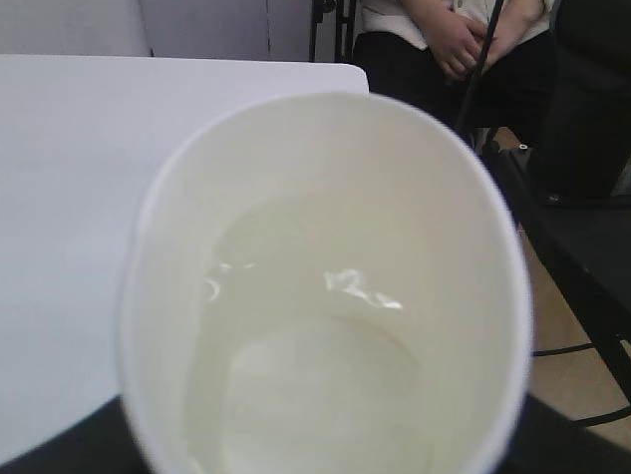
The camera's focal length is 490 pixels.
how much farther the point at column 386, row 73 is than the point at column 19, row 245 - 67.4 cm.
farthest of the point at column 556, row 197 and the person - The person.
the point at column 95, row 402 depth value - 28.6 cm.
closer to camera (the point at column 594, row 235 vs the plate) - No plate visible.
